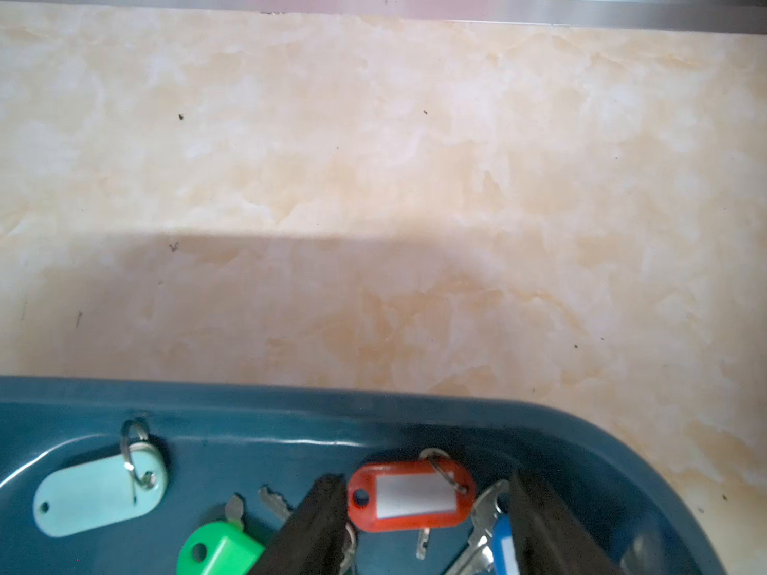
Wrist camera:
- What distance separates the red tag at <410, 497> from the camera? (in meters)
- 0.125 meters
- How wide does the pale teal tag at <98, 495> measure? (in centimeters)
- 2.3 centimeters
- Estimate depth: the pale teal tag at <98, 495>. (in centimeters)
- 12.9 centimeters
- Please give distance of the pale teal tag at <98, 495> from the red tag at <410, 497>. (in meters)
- 0.117 meters
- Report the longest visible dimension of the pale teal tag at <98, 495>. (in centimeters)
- 4.9 centimeters
